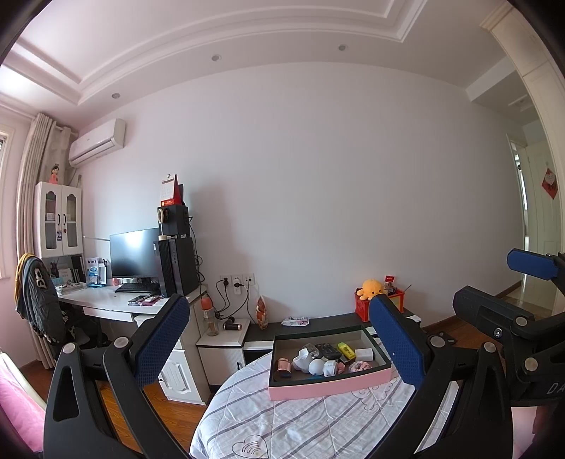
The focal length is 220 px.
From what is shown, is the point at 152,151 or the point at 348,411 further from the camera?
the point at 152,151

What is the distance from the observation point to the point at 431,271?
151.8cm

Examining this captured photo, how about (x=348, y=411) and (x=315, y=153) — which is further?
(x=315, y=153)

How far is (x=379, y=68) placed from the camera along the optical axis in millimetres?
1555

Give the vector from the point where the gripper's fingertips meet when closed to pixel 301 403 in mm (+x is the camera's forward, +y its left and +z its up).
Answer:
(234, -51, -335)

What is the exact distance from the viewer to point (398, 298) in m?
1.31

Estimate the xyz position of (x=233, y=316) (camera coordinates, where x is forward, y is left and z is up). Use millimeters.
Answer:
(1531, 335, -629)

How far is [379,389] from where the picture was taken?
354mm

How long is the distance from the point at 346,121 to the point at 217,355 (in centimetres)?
196.5

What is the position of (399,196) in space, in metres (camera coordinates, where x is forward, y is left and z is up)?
(1.536, -0.976, 0.292)

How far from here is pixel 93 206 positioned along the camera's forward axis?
1.61 meters

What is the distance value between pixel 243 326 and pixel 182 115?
5.953 feet

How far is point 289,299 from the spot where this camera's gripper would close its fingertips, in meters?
1.49

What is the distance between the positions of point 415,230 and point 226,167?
5.215ft

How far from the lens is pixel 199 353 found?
1171 mm

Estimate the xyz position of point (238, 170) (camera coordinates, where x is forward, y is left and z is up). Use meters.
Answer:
(1.566, 0.294, 0.465)

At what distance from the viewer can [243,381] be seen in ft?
1.50

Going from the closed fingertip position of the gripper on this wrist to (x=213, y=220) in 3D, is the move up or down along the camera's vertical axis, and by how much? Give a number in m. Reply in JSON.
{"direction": "up", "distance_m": 0.127}

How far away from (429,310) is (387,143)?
4.971 feet

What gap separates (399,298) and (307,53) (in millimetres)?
2144

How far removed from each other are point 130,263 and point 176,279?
0.56 m

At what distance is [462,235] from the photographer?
59.46 inches

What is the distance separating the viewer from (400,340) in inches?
2.78

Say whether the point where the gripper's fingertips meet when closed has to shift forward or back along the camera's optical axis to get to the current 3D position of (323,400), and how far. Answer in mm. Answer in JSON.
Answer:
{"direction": "forward", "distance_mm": 231}

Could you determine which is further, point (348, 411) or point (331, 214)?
point (331, 214)
